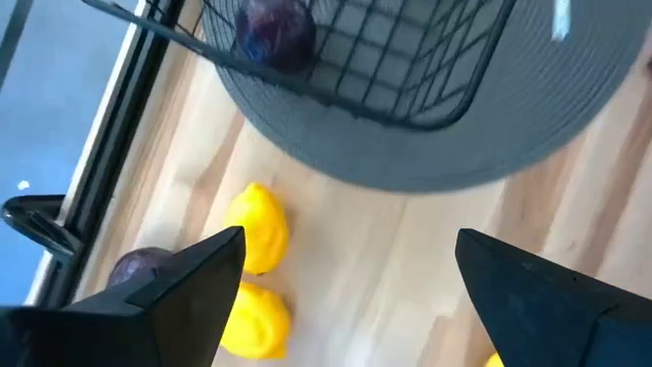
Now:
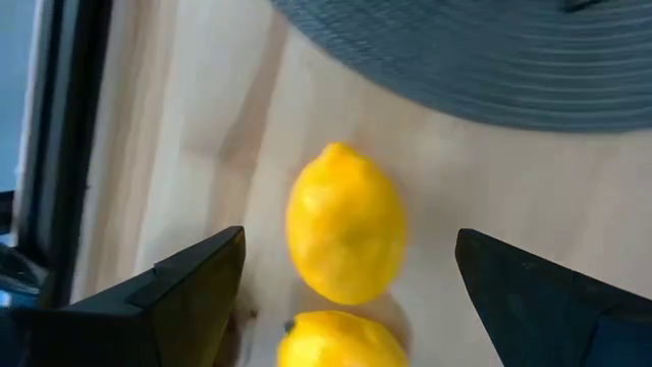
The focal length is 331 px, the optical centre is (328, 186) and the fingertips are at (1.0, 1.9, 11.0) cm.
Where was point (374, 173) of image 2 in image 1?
[274, 203]
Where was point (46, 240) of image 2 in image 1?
[82, 226]
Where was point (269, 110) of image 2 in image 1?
[228, 163]
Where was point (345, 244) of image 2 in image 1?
[258, 238]
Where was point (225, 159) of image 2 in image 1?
[198, 188]
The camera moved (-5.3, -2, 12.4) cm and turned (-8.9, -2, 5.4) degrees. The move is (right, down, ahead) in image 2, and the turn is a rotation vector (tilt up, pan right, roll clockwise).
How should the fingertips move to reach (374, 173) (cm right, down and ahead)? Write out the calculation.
Same point in image 1: (274, 203)
Lens distortion: small
Without the rotation = (274, 203) rotated by (8.9, 2, -5.4) degrees = (285, 156)
Parallax in x = 285 − 374 = -89 px
Pixels from centre = 285 − 328 = -43 px
Depth = (focal length × move right − pixels from centre × move ahead) ÷ parallax = (331 × (-5.3) − (-43) × 12.4) ÷ (-89) = (-1754.3 − (-533.2)) ÷ (-89) = -1221.1 ÷ (-89) = 13.7 cm
Right of the camera = (x − centre x) × depth ÷ focal length = (374 − 328) × 13.7 ÷ 331 = 1.9 cm
Down from the camera = (y − centre y) × depth ÷ focal length = (173 − 186) × 13.7 ÷ 331 = -0.5 cm
From the fingertips = (right, down, depth) − fingertips = (1.9, -0.5, 13.7) − (1.0, 1.9, 11.0) = (0.9, -2.4, 2.7) cm
Between the fingers? no
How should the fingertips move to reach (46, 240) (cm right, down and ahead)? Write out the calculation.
Same point in image 1: (82, 226)
Lens distortion: small
Without the rotation = (82, 226) rotated by (8.9, 2, -5.4) degrees = (104, 196)
Parallax in x = 104 − 46 = 58 px
Pixels from centre = 104 − 328 = -224 px
Depth = (focal length × move right − pixels from centre × move ahead) ÷ parallax = (331 × (-5.3) − (-224) × 12.4) ÷ 58 = (-1754.3 − (-2777.6)) ÷ 58 = 1023.3 ÷ 58 = 17.6 cm
Right of the camera ≈ -15.2 cm
Down from the camera ≈ 2.9 cm
From the fingertips = (right, down, depth) − fingertips = (-15.2, 2.9, 17.6) − (1.0, 1.9, 11.0) = (-16.2, 1.0, 6.6) cm
Between the fingers? no
